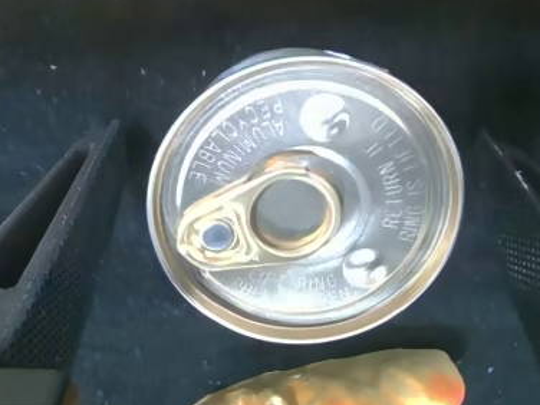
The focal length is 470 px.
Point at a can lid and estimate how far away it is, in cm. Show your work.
Pixel: (306, 214)
Opposite edges: (198, 307), (412, 92)
Span in pixels = sqrt((412 - 198)^2 + (307 - 92)^2) = 303 px
Actual span ≈ 6.6 cm
Depth = focal length * actual span / span in pixels = 470 * 6.6 / 303 = 10.2 cm
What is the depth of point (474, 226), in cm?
13.7
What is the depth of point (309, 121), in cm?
9.6
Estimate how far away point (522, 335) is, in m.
0.15
